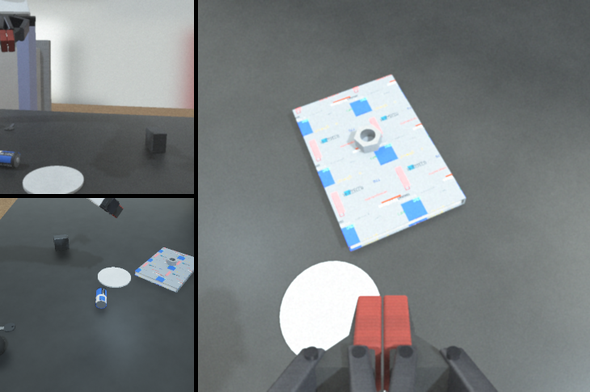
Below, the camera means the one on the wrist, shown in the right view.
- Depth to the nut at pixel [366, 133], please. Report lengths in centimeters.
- Maybe 42.4 cm.
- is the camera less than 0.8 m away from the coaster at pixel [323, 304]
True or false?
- True
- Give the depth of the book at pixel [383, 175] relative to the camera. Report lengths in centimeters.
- It's about 40.7 cm away.
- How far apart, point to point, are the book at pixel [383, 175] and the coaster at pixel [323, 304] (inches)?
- It's about 5.5 in.
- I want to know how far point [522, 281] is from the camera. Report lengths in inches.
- 14.4 in or so.
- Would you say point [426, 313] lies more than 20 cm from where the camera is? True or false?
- True
